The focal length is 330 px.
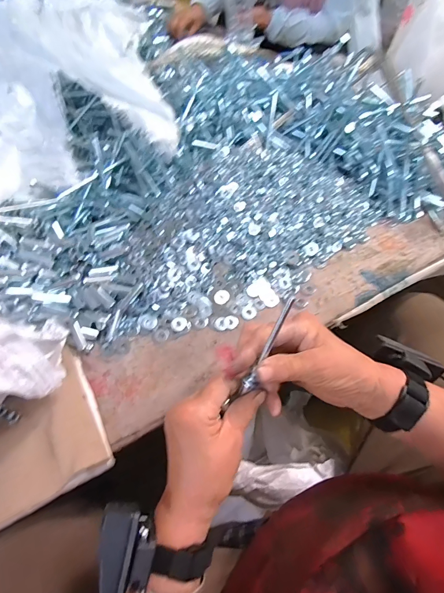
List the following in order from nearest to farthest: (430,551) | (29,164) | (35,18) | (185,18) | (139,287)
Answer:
(430,551), (139,287), (29,164), (35,18), (185,18)

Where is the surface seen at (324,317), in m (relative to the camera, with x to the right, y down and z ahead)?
(0.139, 0.028, 0.451)

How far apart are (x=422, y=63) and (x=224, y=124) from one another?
2.916 feet

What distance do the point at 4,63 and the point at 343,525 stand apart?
0.829m

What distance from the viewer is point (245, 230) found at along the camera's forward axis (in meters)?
0.486

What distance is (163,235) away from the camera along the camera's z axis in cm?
48.3

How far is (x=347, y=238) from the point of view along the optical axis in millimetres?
521

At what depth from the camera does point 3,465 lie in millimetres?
343

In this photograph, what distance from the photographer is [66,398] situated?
37.7 cm

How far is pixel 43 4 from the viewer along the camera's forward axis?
638 mm

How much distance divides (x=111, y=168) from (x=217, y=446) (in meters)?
0.481

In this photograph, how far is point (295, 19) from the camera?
95.3cm

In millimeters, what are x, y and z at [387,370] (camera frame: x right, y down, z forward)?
(159, 71, 318)

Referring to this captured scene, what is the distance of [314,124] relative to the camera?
0.579 m

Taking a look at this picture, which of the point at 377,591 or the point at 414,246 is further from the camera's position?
the point at 414,246

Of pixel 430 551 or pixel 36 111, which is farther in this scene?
pixel 36 111

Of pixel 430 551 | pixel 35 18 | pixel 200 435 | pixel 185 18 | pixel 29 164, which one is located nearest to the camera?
pixel 430 551

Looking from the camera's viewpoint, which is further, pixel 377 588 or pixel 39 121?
pixel 39 121

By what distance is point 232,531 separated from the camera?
47.9cm

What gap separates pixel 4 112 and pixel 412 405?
0.729 metres

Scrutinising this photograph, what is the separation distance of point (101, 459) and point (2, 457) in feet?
0.344

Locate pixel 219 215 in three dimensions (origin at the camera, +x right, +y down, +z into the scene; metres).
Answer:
(-0.003, -0.120, 0.489)

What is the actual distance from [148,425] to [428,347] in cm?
40.5
